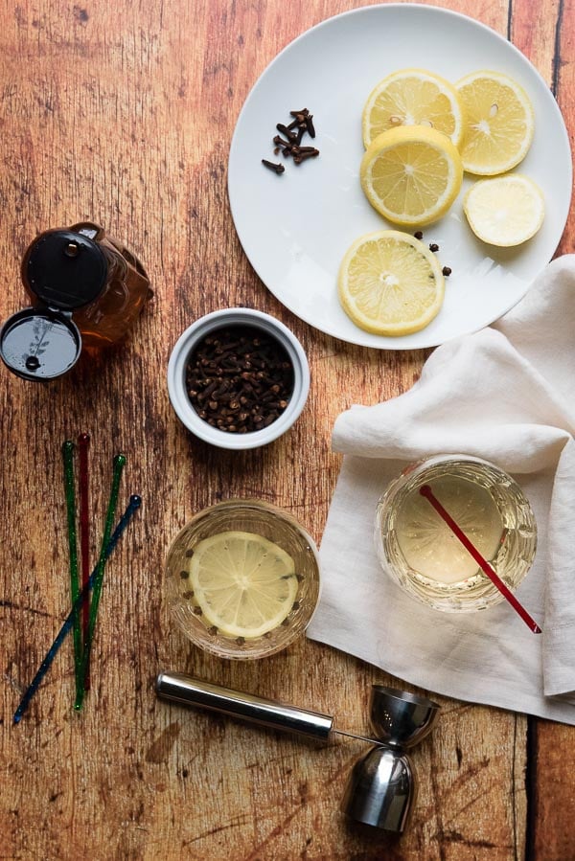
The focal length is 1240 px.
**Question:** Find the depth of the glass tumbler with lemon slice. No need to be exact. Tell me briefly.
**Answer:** Maybe 75 centimetres.

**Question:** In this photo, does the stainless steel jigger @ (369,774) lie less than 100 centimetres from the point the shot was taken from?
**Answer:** Yes.

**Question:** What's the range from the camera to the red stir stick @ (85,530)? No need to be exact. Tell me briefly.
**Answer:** Estimated at 78 centimetres.

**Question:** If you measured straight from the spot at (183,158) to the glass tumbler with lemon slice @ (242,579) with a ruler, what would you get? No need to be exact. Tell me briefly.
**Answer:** Roughly 27 centimetres.

